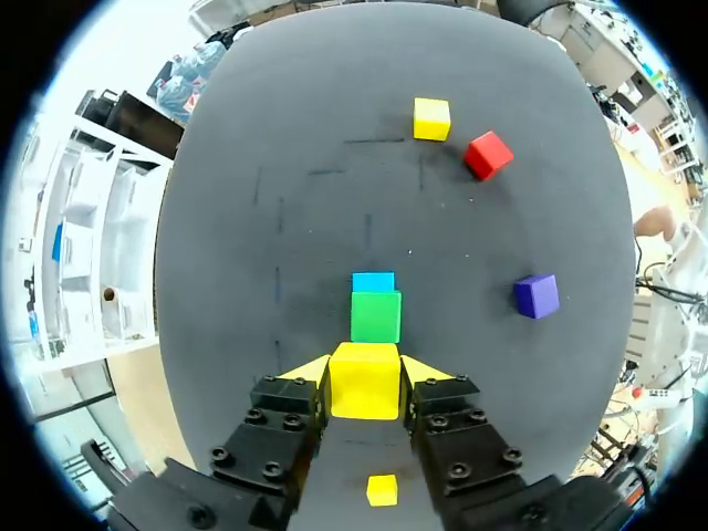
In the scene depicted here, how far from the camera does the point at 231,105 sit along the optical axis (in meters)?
0.225

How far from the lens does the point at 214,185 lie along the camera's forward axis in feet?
0.723

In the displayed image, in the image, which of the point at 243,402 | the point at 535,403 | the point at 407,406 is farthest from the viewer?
the point at 243,402

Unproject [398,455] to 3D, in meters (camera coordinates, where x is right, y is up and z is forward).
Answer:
(0.036, -0.197, 0.189)

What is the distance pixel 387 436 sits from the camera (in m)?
0.191

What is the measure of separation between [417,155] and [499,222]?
98mm

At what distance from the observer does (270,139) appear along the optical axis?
21.3 centimetres

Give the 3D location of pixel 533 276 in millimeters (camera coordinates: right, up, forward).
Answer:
(159, -5, 178)

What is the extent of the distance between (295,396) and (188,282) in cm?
24.3

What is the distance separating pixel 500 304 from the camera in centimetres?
18.2

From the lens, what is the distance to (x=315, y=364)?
96mm

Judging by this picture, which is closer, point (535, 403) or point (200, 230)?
point (535, 403)

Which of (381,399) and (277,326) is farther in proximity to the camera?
(277,326)

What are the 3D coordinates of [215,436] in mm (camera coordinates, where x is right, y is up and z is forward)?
(-212, -236, 215)

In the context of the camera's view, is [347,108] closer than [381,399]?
No

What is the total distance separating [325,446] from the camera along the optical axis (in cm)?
19.8

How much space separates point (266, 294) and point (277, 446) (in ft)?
0.575

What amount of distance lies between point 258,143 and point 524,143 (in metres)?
0.296

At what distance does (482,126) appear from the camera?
0.187 metres

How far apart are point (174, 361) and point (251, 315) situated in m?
0.172

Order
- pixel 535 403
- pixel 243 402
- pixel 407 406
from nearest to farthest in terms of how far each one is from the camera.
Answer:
pixel 407 406 < pixel 535 403 < pixel 243 402

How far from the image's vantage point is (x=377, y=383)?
97 millimetres

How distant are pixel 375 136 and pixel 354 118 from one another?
0.033 meters
